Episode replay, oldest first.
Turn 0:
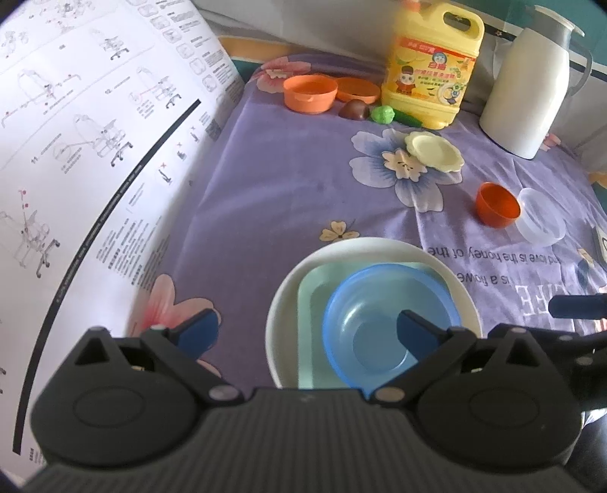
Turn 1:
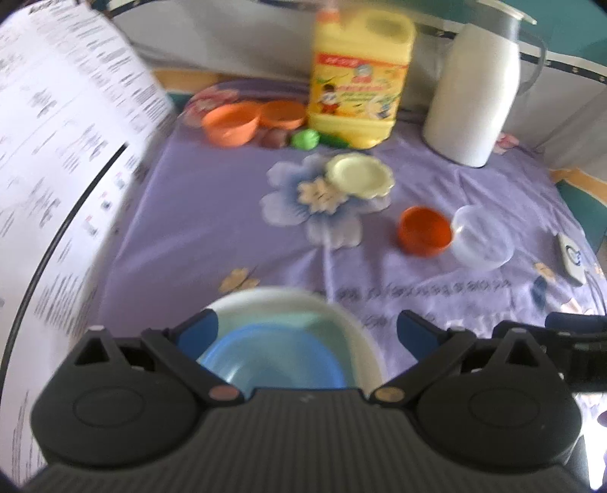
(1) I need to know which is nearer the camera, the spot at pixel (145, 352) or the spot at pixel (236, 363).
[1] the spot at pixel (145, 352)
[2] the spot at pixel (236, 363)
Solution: [1]
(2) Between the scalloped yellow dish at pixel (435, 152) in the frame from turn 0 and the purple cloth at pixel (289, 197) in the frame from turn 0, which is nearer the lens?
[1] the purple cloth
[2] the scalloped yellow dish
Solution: [1]
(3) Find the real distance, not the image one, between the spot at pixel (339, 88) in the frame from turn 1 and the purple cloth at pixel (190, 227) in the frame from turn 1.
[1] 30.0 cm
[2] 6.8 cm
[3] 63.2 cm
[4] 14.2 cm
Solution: [1]
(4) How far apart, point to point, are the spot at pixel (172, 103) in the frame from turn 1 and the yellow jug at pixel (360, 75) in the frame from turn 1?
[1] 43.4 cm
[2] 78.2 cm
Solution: [1]
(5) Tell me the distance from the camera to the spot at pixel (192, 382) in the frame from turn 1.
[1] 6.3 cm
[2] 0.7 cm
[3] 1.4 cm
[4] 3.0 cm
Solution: [1]
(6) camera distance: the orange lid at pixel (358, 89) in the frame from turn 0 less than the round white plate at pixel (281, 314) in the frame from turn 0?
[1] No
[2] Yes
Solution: [1]
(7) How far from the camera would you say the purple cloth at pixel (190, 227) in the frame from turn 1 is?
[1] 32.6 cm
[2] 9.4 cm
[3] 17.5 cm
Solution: [1]
